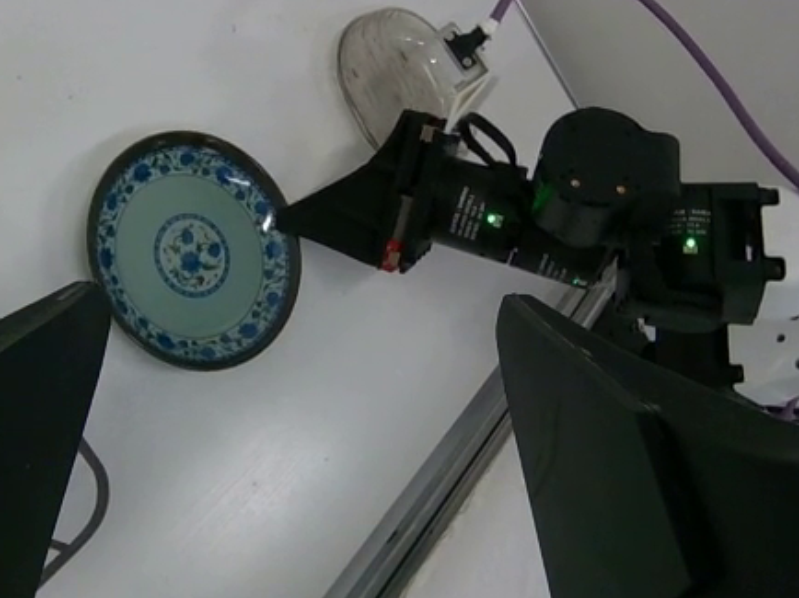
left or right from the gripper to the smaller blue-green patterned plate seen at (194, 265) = left
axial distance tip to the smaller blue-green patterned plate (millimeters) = 187
